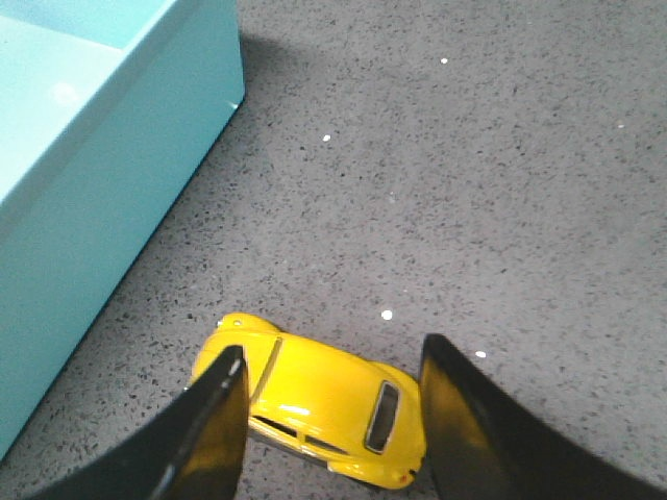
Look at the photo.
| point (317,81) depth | 32.9 centimeters. |
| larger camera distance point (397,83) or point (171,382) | Point (397,83). |
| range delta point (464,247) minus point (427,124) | -4.2 centimeters. |
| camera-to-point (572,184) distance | 28.3 centimeters. |
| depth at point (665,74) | 32.2 centimeters. |
